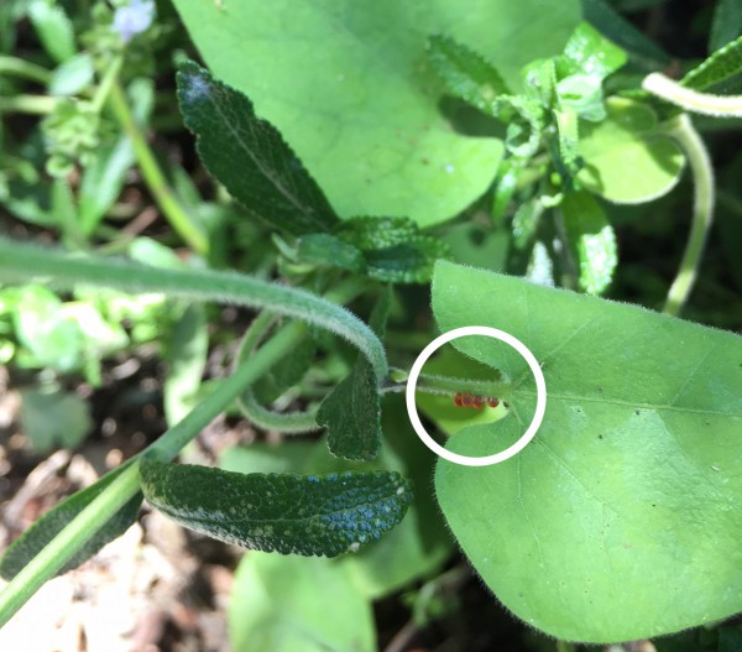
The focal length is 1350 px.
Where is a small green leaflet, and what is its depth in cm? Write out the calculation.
Location: (281, 507)
Endpoints: (145, 495), (402, 515)
Apparent span = sqrt((402 - 145)^2 + (515 - 495)^2) = 258 px
Physical span ≈ 2.7 cm
Depth = focal length * physical span / apparent span = 1350 * 2.7 / 258 = 14.1 cm
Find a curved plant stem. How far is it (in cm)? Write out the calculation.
Location: (700, 210)
Endpoints: (678, 312), (688, 116)
Apparent span = sqrt((688 - 678)^2 + (312 - 116)^2) = 196 px
Physical span ≈ 2.5 cm
Depth = focal length * physical span / apparent span = 1350 * 2.5 / 196 = 17.2 cm
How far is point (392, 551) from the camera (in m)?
0.210
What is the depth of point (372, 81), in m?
0.177
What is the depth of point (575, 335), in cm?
14.7
